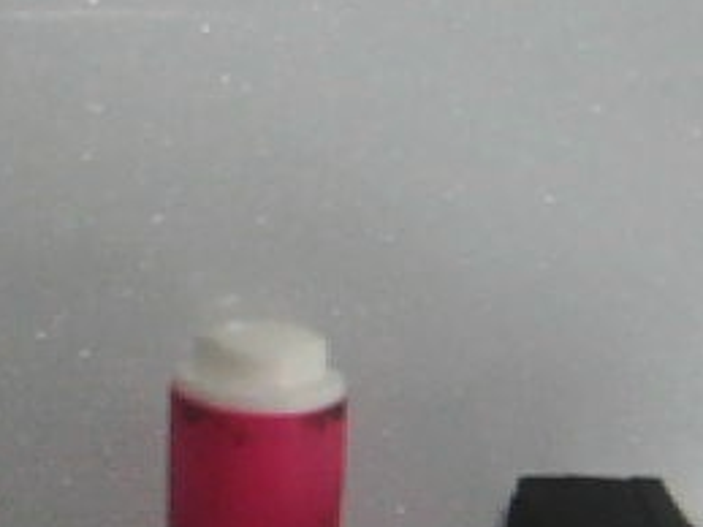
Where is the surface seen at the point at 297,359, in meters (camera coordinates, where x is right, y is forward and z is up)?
(-0.005, 0.120, -0.009)

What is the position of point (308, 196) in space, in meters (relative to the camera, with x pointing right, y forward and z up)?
(-0.004, 0.124, 0.006)

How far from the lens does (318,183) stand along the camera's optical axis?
124 mm

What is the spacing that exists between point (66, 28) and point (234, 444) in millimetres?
41

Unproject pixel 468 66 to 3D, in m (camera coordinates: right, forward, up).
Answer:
(0.011, 0.125, 0.018)

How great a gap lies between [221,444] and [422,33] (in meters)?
0.042

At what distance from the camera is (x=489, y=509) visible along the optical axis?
130 millimetres

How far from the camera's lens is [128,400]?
125 mm

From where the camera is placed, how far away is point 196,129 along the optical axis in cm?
12.3

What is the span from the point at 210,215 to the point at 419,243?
0.065 ft

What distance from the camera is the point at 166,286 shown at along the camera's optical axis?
124 millimetres

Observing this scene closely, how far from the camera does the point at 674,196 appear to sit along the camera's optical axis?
12.8 centimetres

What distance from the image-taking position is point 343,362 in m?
0.126

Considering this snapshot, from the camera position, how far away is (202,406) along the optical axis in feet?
0.387

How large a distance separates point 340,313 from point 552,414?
0.074ft

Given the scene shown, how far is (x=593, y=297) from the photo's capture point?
128mm

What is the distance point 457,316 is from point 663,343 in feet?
0.065
